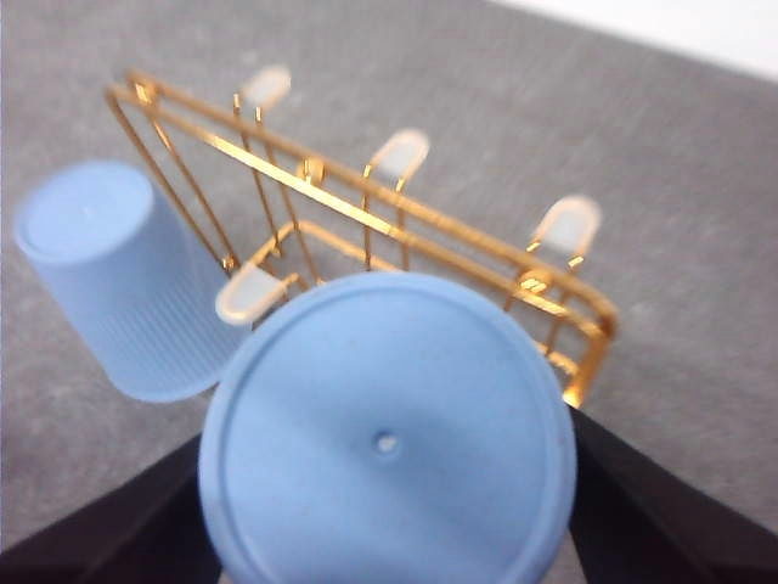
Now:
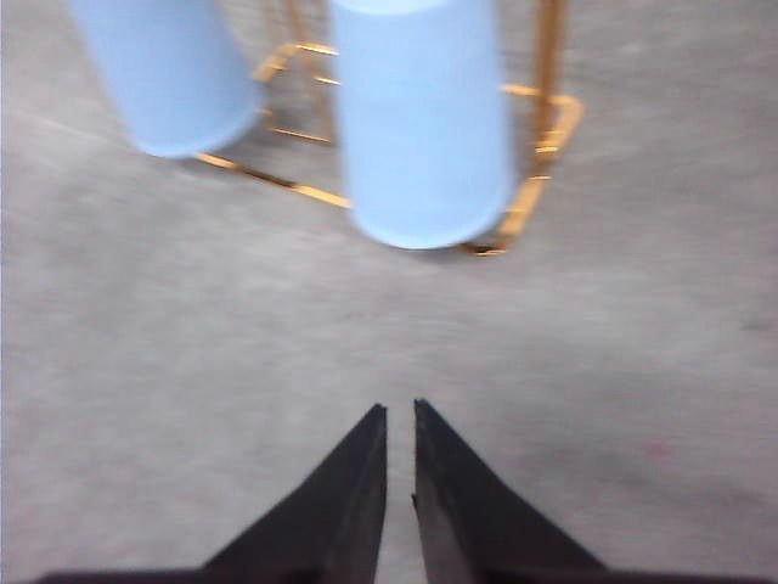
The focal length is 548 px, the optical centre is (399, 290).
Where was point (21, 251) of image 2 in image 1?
out of view
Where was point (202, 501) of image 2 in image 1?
out of view
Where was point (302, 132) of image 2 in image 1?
hidden
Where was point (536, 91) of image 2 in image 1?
hidden
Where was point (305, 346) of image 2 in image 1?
out of view
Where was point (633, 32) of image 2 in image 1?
[656, 287]
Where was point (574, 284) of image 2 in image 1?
out of view
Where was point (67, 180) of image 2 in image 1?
[37, 358]
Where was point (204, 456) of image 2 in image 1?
out of view
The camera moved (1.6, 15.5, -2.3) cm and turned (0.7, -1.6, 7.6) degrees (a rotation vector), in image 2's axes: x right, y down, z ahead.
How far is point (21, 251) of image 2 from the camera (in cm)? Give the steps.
In image 1: out of view, so can't triangulate
Depth ≈ 35.7 cm
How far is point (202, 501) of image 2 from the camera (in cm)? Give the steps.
In image 1: out of view, so can't triangulate
Depth ≈ 25.3 cm
